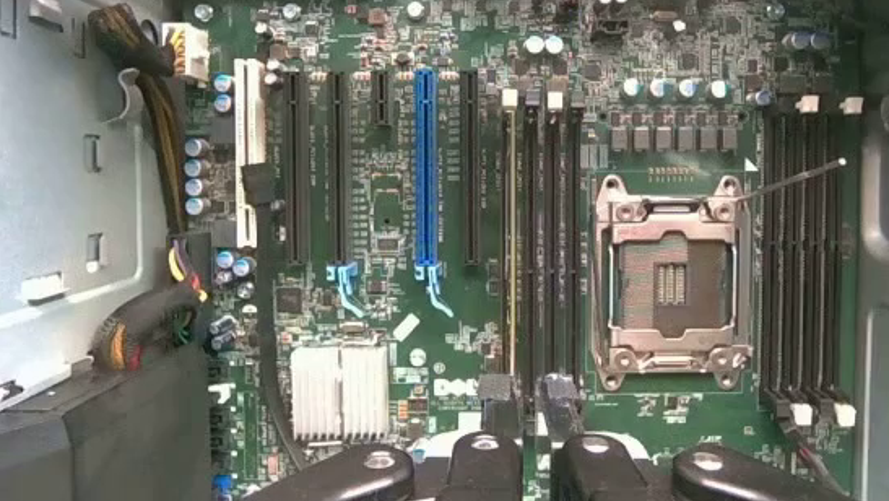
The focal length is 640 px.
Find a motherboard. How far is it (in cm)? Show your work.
Pixel: (517, 163)
Opposite edges: (194, 226), (856, 209)
Size in pixels = √((856 - 194)² + (226 - 209)²) = 662 px
Physical size ≈ 32.5 cm
Depth = focal length · physical size / size in pixels = 640 · 32.5 / 662 = 31.4 cm
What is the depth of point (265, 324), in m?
0.307
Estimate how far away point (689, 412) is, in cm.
31.5
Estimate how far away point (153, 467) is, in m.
0.240
